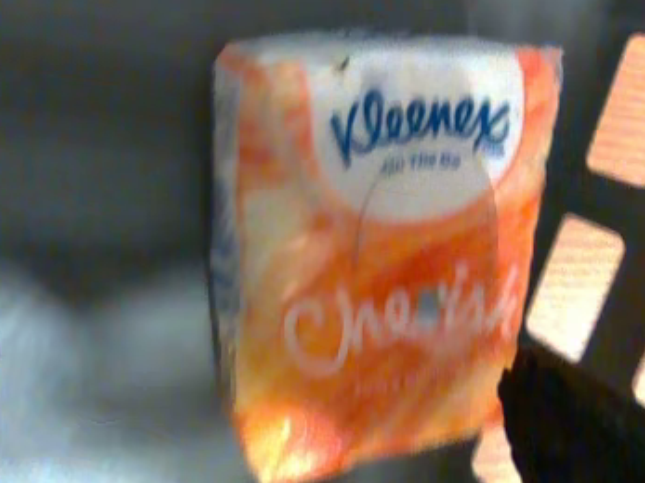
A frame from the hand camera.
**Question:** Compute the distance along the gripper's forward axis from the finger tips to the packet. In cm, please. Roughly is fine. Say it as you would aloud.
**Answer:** one centimetre

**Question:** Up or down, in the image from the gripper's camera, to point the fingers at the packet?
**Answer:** up

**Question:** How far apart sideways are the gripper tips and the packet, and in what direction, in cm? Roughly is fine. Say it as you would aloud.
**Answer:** right two centimetres

